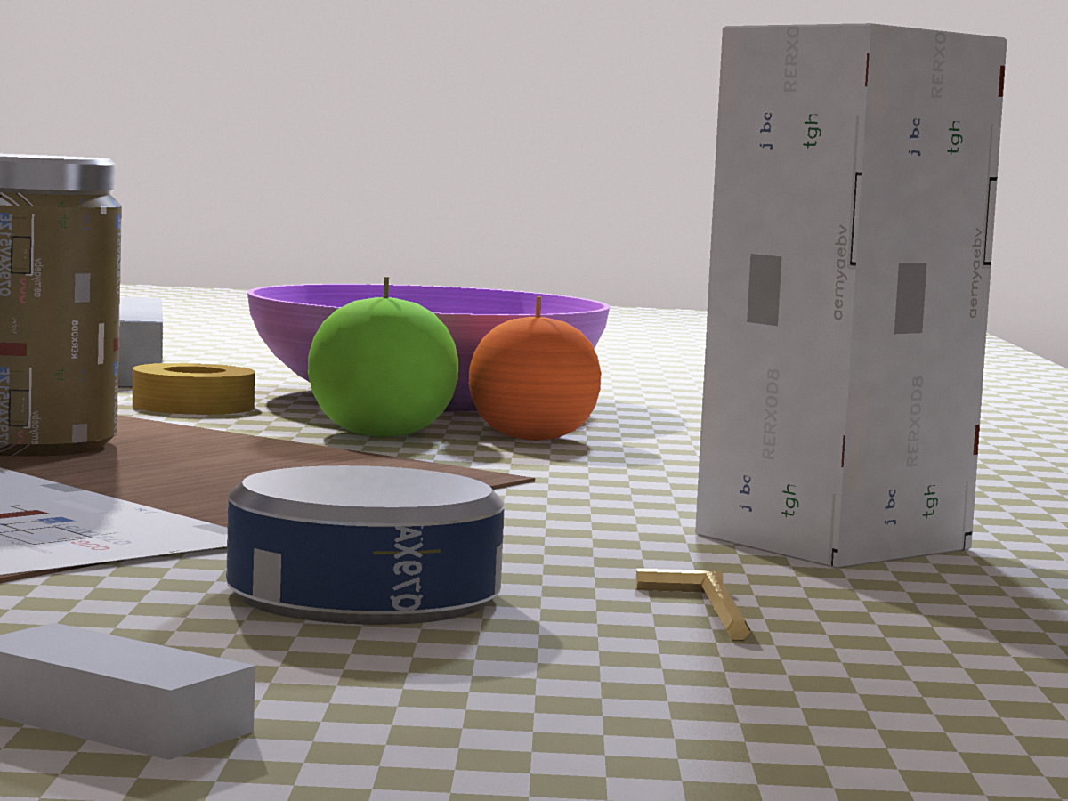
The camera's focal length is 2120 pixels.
Q: Please report the distance between the lens and the hex key at pixel [698, 585]. In inches, please.
A: About 27.0 inches.
Q: How far away from the viewer does the can at pixel [364, 544] sit? In inches, please.
A: About 24.2 inches.
Q: What's the distance to the block at pixel [124, 691] from the camera position? In inches, please.
A: About 19.1 inches.
Q: Say how much deeper the spot at pixel [479, 375] sits than the spot at pixel [740, 312]. In inches, please.
A: About 9.4 inches.
Q: Depth-wise, the spot at pixel [312, 698] or the spot at pixel [102, 376]: which comes first?
A: The spot at pixel [312, 698].
Q: Along the viewing direction, how far away is the spot at pixel [531, 385]? In inches, please.
A: About 39.0 inches.
Q: As seen in the photo, which lies farther from the camera: the spot at pixel [979, 487] or the spot at pixel [969, 586]?
A: The spot at pixel [979, 487].
Q: How far apart, point to point, are the hex key at pixel [698, 585] and the can at pixel [364, 544]? In inches, please.
A: About 5.0 inches.
